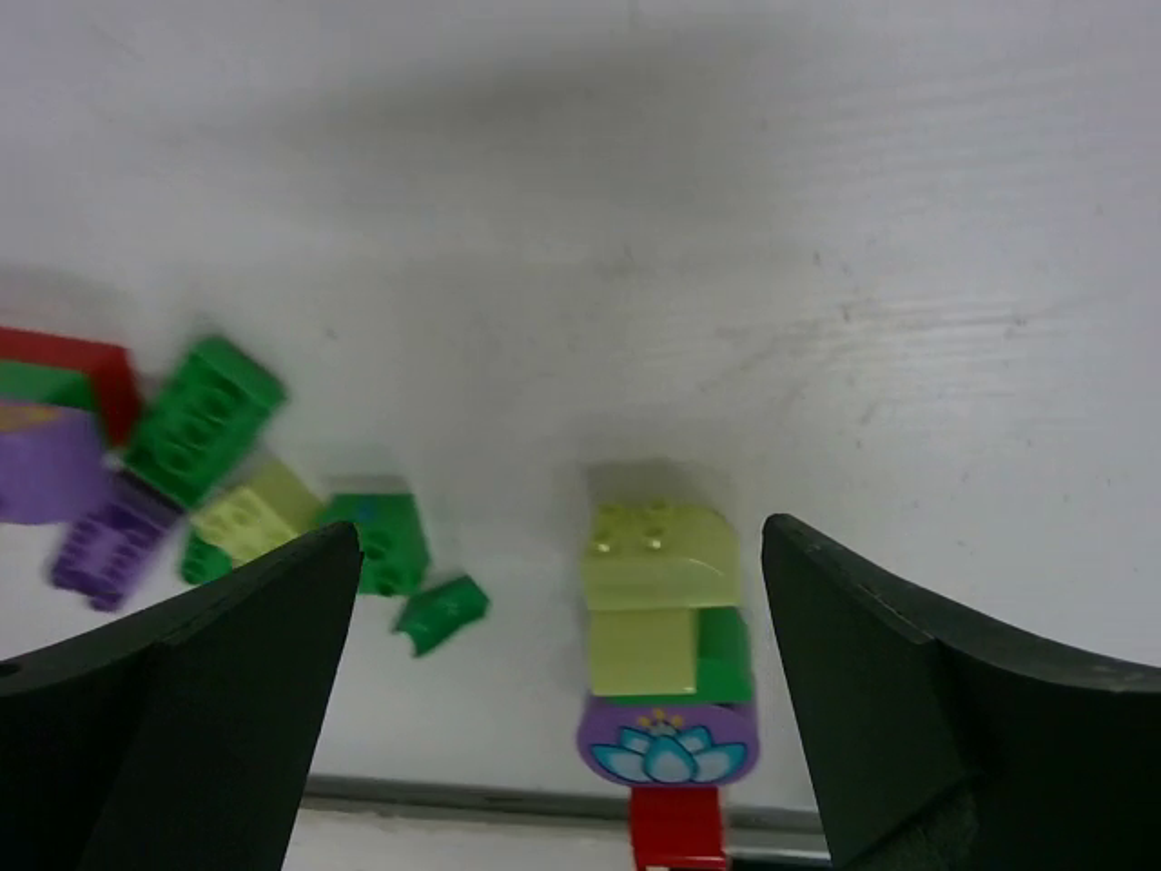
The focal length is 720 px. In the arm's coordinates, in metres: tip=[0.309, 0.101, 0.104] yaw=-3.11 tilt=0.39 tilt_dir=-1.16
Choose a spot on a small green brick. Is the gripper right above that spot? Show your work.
Small green brick: at (396, 557)
Spot straight below the gripper: (607, 376)
Gap right in the picture: about -0.070 m
Gap up in the picture: about -0.064 m
Picture right, in the arm's axes = (cos(yaw), sin(yaw)) = (cos(-3.11), sin(-3.11)) = (-1.000, -0.032)
Picture up, in the arm's axes = (-sin(yaw), cos(yaw)) = (0.032, -1.000)
Move = gap right * picture right + gap up * picture up = -0.070 * (-1.000, -0.032) + (-0.064) * (0.032, -1.000) = (0.068, 0.066) m
New position = tip + move = (0.309, 0.101) + (0.068, 0.066) = (0.377, 0.167) m
Length of the move = sqrt(0.068^2 + 0.066^2) = 0.095 m
Lined up (within 0.02 m)? 0.095 >= 0.02, so no
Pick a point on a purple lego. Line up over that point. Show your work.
Purple lego: at (55, 476)
Spot straight below the gripper: (607, 376)
Gap right in the picture: about -0.152 m
Gap up in the picture: about -0.015 m
Picture right, in the arm's axes = (cos(yaw), sin(yaw)) = (cos(-3.11), sin(-3.11)) = (-1.000, -0.032)
Picture up, in the arm's axes = (-sin(yaw), cos(yaw)) = (0.032, -1.000)
Move = gap right * picture right + gap up * picture up = -0.152 * (-1.000, -0.032) + (-0.015) * (0.032, -1.000) = (0.152, 0.020) m
New position = tip + move = (0.309, 0.101) + (0.152, 0.020) = (0.461, 0.121) m
Length of the move = sqrt(0.152^2 + 0.020^2) = 0.153 m
Lined up to begin with (within 0.02 m)? 0.153 >= 0.02, so no
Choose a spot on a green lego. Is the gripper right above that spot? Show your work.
Green lego: at (211, 409)
Spot straight below the gripper: (607, 376)
Gap right in the picture: about -0.128 m
Gap up in the picture: about -0.013 m
Picture right, in the arm's axes = (cos(yaw), sin(yaw)) = (cos(-3.11), sin(-3.11)) = (-1.000, -0.032)
Picture up, in the arm's axes = (-sin(yaw), cos(yaw)) = (0.032, -1.000)
Move = gap right * picture right + gap up * picture up = -0.128 * (-1.000, -0.032) + (-0.013) * (0.032, -1.000) = (0.128, 0.017) m
New position = tip + move = (0.309, 0.101) + (0.128, 0.017) = (0.437, 0.118) m
Length of the move = sqrt(0.128^2 + 0.017^2) = 0.129 m
Lined up (within 0.02 m)? 0.129 >= 0.02, so no
